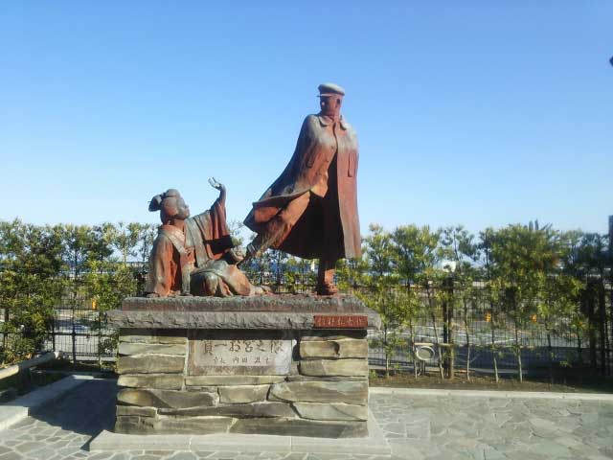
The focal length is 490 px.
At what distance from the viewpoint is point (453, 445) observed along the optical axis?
14.0 feet

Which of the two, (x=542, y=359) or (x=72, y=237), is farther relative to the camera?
(x=542, y=359)

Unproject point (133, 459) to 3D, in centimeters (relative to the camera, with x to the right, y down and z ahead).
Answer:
(-133, 176, 374)

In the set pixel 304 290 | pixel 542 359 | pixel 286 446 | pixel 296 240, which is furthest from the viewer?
pixel 542 359

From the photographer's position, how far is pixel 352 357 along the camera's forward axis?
13.8 feet

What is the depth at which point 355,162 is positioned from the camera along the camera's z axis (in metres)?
4.65

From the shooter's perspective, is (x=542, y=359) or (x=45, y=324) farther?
(x=542, y=359)

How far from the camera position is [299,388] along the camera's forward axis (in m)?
4.15

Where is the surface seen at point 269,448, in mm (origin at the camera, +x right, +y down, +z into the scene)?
(-296, 1754, 3900)

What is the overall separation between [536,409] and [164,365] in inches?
161

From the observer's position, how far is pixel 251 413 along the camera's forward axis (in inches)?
161

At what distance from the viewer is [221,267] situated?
4.49 meters

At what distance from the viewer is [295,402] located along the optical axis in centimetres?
413

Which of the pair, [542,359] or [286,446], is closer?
[286,446]

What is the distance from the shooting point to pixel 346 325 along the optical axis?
13.6ft

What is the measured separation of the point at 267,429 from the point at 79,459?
147 cm

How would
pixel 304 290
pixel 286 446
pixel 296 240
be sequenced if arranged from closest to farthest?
pixel 286 446, pixel 296 240, pixel 304 290

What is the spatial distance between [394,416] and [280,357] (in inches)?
65.3

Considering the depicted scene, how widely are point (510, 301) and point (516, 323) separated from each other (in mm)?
341

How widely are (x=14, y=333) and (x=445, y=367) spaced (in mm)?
6856

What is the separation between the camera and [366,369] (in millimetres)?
4207

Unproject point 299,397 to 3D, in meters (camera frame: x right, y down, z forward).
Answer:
(-0.06, 1.42, 4.14)

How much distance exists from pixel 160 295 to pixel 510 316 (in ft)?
18.3
